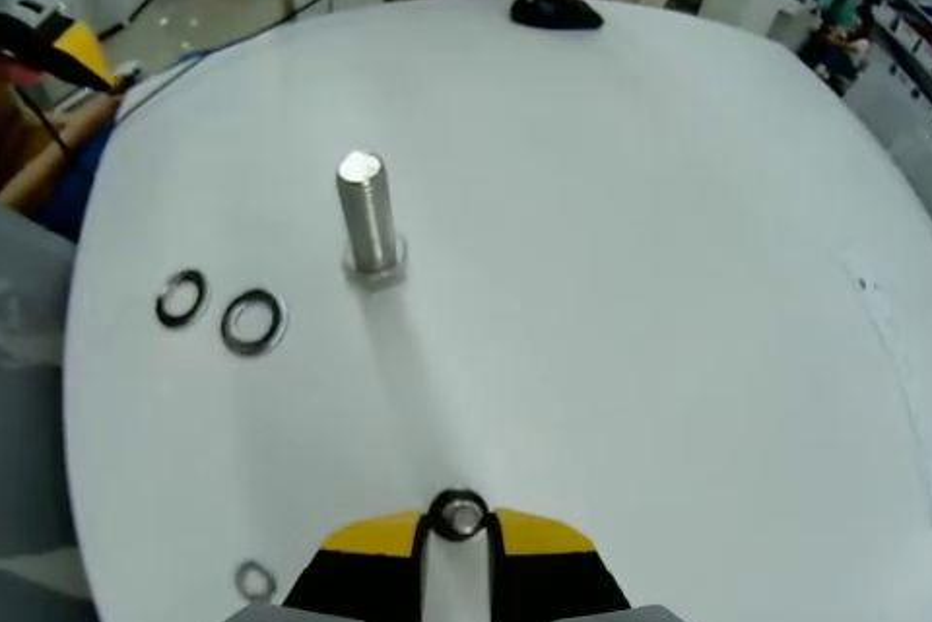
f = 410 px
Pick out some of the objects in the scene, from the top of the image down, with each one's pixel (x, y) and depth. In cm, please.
1. silver metal bolt: [375, 257]; 18.2 cm
2. metal washer: [259, 296]; 19.3 cm
3. silver metal bolt: [463, 516]; 15.2 cm
4. metal washer: [457, 516]; 15.2 cm
5. metal washer: [253, 582]; 13.8 cm

